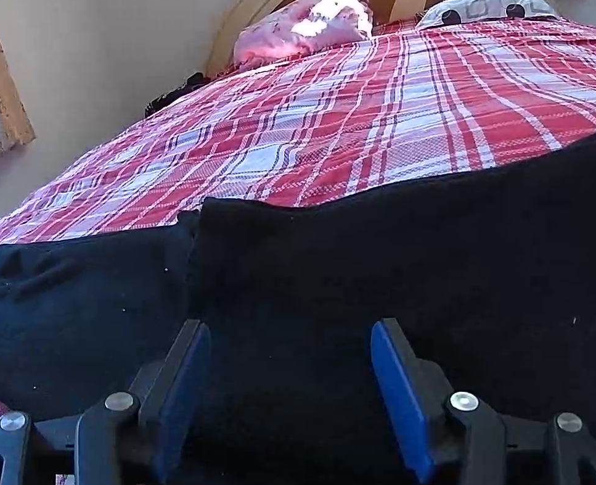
Check whether the spot at <74, 257> lies at a greater depth than the spot at <331, 344>.
(A) Yes
(B) No
-> (A)
Check whether the spot at <567, 279> lies at a greater depth than the spot at <318, 295>.
(A) Yes
(B) No
-> (B)
how far is it the spot at <318, 295> to the spot at <567, 161>
(A) 23 centimetres
(B) 12 centimetres
-> (B)
